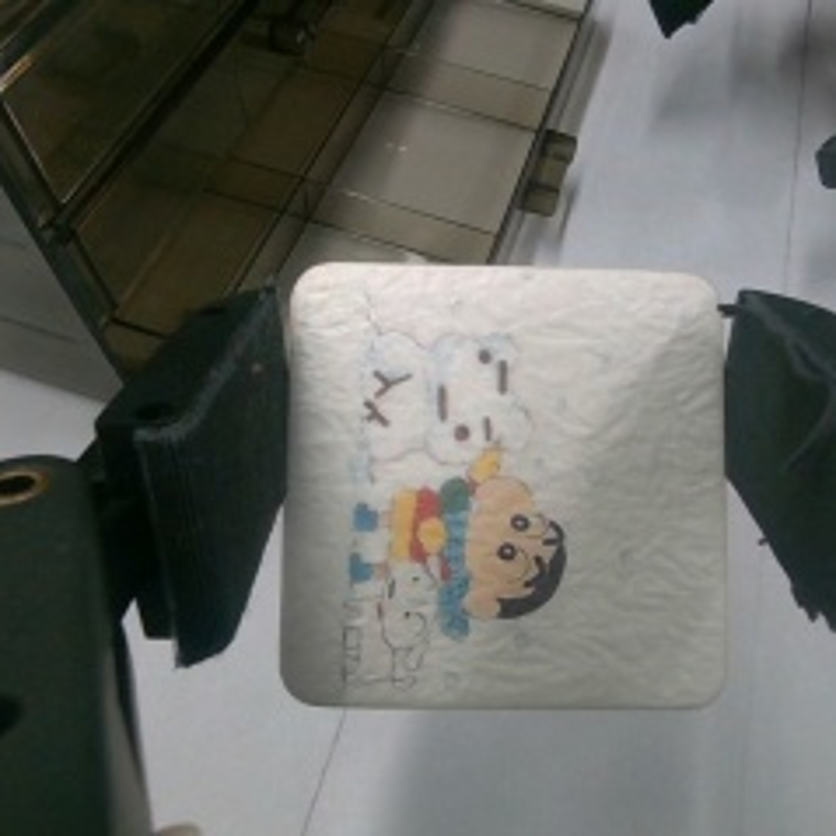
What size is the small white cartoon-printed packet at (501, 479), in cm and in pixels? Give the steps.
Physical size ≈ 5.1 cm
Endpoints: (501, 267), (501, 704)
Size in the image = 704 - 267 = 437 px
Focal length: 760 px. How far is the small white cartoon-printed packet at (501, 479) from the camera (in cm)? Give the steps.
Distance = focal length * physical size / size in the image = 760 * 5.1 / 437 = 8.9 cm
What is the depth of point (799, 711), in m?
0.18
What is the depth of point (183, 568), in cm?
7.1
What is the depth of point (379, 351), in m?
0.09
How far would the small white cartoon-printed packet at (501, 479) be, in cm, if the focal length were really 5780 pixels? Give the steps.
Distance = focal length * physical size / size in the image = 5780 * 5.1 / 437 = 67.5 cm
